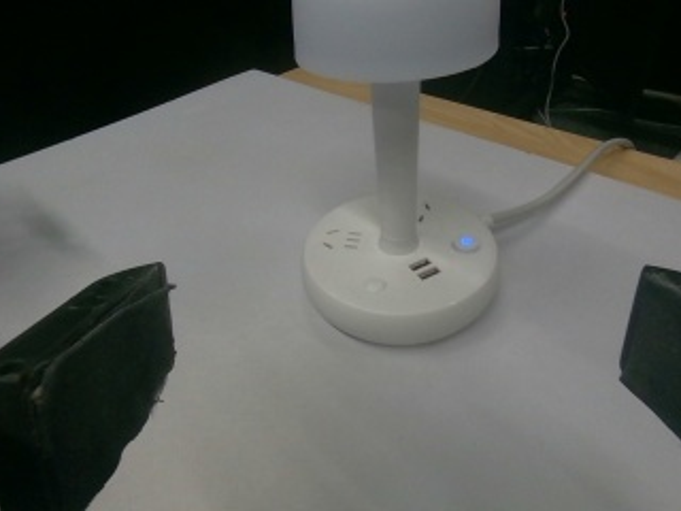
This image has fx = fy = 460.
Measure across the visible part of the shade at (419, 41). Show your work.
True size ≈ 8.1 cm
Opposite edges: (296, 41), (496, 41)
Size in pixels = 496 - 296 = 200 px
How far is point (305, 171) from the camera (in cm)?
40.9
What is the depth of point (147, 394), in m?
0.077
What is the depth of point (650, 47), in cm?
144.0
